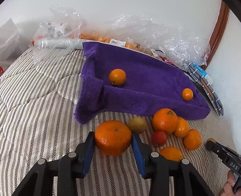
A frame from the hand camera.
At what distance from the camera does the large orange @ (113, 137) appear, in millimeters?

98mm

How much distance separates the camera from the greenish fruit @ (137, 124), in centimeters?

13.3cm

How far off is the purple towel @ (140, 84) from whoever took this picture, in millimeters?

233mm

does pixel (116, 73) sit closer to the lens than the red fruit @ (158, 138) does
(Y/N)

N

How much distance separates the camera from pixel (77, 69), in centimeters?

21.0cm

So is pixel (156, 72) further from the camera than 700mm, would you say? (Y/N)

N

